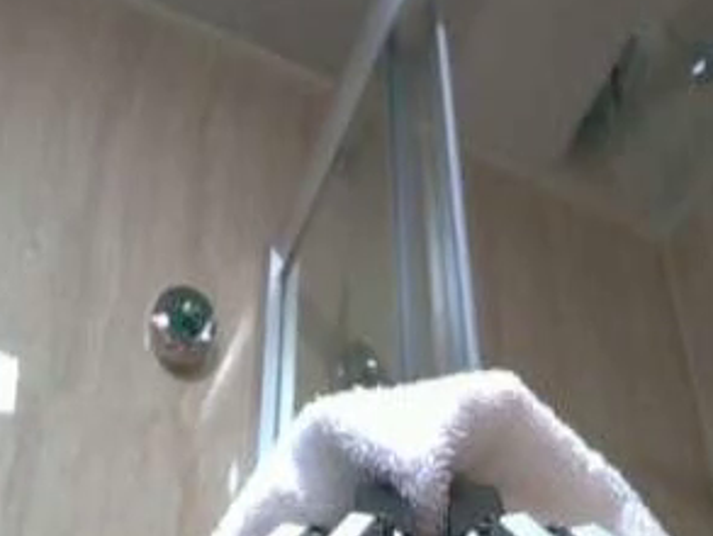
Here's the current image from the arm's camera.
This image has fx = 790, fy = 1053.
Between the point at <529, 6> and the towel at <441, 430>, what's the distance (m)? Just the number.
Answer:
1.16
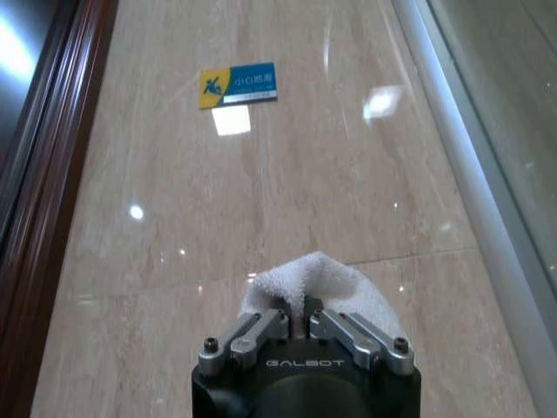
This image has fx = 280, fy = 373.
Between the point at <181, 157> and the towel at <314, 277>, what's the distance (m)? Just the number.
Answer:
0.27
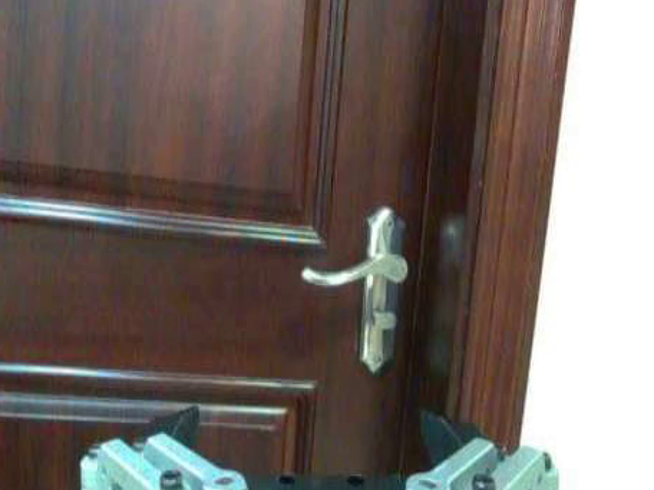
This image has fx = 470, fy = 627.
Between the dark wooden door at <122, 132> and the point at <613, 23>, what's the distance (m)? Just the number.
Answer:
0.50
